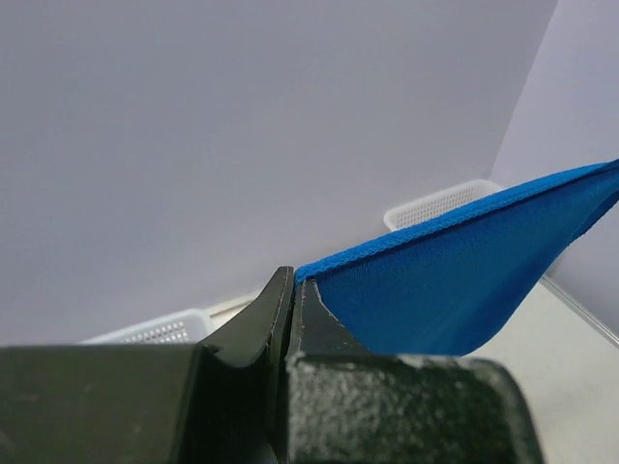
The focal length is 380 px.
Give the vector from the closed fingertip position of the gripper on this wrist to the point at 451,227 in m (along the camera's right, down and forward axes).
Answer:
(0.071, -0.021, 0.026)

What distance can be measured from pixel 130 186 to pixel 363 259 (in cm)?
51.1

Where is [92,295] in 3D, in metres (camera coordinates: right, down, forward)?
(-0.379, 0.104, 0.664)

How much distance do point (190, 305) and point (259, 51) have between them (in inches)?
20.28

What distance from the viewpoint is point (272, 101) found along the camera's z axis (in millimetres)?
588

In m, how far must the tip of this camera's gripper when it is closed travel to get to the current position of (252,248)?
0.635

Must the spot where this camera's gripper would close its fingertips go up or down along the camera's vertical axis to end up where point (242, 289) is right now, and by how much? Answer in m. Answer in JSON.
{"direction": "down", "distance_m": 0.100}

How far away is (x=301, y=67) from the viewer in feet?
1.880

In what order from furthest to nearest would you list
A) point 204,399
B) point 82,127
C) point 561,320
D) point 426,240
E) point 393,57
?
1. point 561,320
2. point 393,57
3. point 82,127
4. point 426,240
5. point 204,399

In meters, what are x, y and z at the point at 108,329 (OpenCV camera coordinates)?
(-0.385, 0.180, 0.731)

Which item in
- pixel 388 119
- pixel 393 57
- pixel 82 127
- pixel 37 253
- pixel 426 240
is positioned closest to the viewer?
pixel 426 240

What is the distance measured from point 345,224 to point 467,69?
15.51 inches

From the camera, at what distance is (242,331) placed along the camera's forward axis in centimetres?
8.6

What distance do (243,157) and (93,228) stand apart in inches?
10.21

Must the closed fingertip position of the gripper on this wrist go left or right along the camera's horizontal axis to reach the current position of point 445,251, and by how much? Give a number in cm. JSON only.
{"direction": "right", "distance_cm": 7.1}

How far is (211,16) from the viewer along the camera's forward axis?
1.569 feet

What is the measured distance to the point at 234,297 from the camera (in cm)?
84.5

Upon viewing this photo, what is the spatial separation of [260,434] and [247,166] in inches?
23.82

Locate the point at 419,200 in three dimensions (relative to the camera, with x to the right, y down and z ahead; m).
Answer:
(0.270, -0.087, 0.919)

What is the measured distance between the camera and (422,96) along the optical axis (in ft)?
2.360

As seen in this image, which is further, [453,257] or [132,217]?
[132,217]

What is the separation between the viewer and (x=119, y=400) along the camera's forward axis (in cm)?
3.0

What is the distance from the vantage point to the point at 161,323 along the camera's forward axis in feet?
2.222

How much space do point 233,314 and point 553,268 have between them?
0.764m

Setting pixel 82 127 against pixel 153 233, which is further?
pixel 153 233

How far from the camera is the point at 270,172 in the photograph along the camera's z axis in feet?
2.207

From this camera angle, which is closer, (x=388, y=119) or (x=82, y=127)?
(x=82, y=127)
